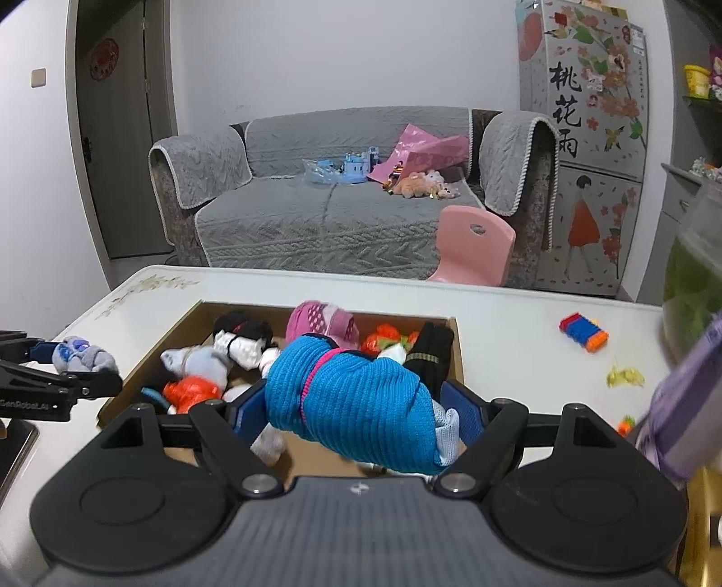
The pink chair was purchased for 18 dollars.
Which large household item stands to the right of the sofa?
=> A decorated refrigerator
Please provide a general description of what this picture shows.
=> The picture shows a black gripper holding a bright blue rolled fabric item above a shallow box of similar bundles on a white table, with a sofa, a pink chair and a decorated refrigerator in the background.
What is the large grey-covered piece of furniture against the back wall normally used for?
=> It is normally used for sitting or resting.
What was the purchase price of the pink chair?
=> 18 dollars
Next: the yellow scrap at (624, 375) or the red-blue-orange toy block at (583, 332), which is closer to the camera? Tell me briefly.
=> The yellow scrap, it seems.
